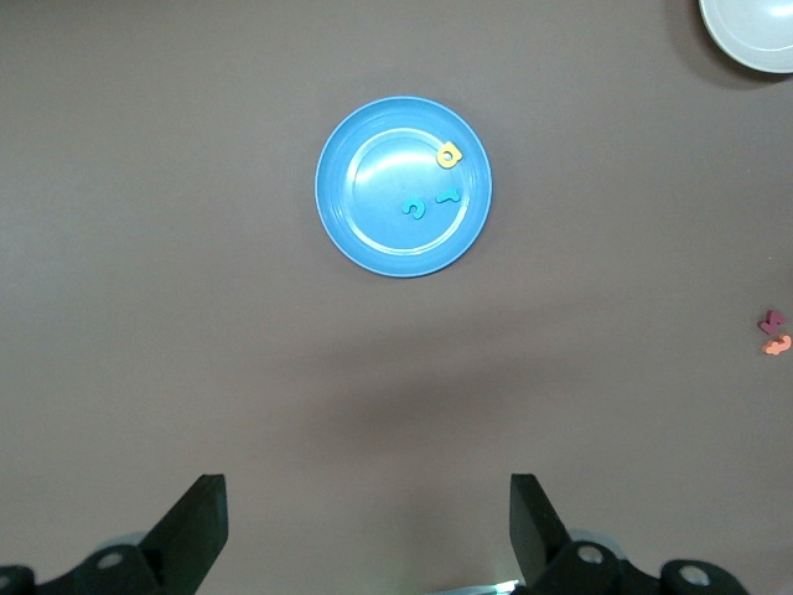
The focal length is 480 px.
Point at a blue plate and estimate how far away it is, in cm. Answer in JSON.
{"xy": [403, 197], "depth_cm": 55.3}
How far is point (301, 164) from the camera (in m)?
0.556
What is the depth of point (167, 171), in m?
0.562
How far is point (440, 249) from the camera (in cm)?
55.8
